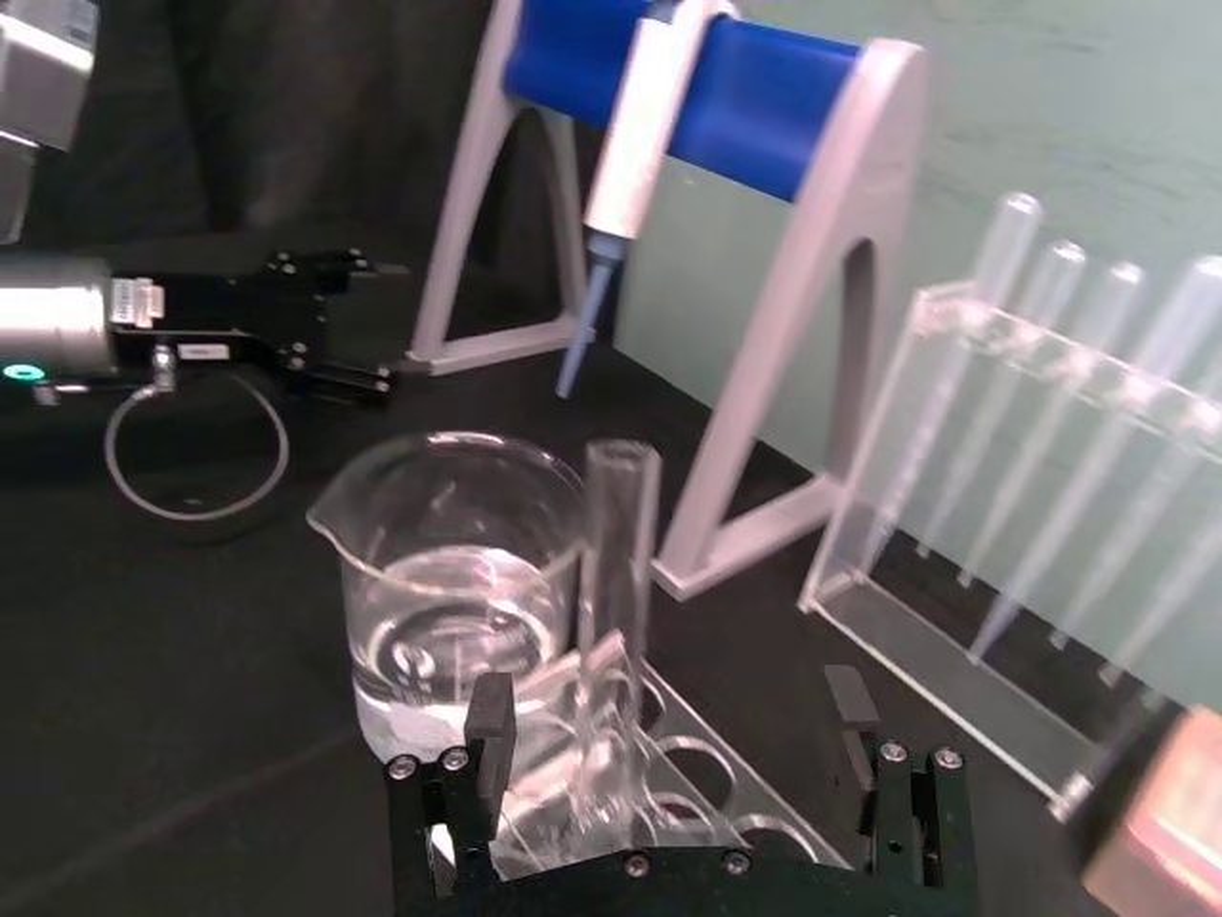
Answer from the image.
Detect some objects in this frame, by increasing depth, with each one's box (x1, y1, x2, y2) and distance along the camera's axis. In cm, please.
- clear plastic pipette: [968, 258, 1222, 663], 26.2 cm
- clear plastic pipette: [1050, 361, 1222, 648], 27.5 cm
- clear plastic pipette: [959, 264, 1144, 586], 27.5 cm
- clear plastic pipette: [918, 241, 1086, 556], 28.9 cm
- clear test tube: [1012, 239, 1086, 350], 28.9 cm
- clear test tube: [970, 193, 1043, 308], 29.9 cm
- clear plastic pipette: [859, 193, 1043, 571], 30.1 cm
- glass beaker: [307, 432, 582, 760], 33.8 cm
- white and blue pipette: [558, 0, 733, 397], 35.7 cm
- clear acrylic rack: [800, 195, 1222, 800], 72.2 cm

